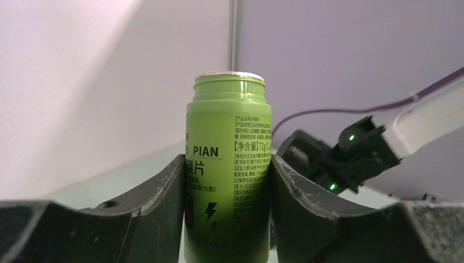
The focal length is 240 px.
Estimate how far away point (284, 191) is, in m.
0.104
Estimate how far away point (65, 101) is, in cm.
56.9
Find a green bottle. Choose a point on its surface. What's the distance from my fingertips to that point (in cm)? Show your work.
Where the fingertips would meet: pixel (231, 162), depth ≈ 14.9 cm
Green bottle: pixel (229, 112), depth ≈ 11.6 cm
Ahead = object depth − fingertip depth = 11.6 − 14.9 = -3.3 cm
Right of the fingertips ≈ 0.0 cm
Down from the fingertips ≈ -2.9 cm
Distance = √(ahead² + right² + down²) = √((-3.3)² + 0.0² + (-2.9)²) = 4.4 cm
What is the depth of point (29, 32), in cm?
48.4
